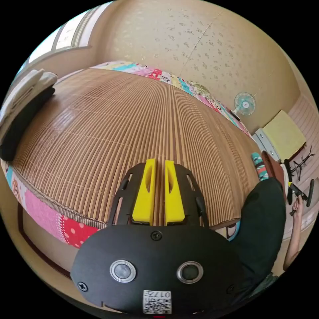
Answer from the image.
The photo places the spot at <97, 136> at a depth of 6 in.
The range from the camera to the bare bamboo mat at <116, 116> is 8 in.
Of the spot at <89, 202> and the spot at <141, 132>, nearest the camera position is the spot at <89, 202>.
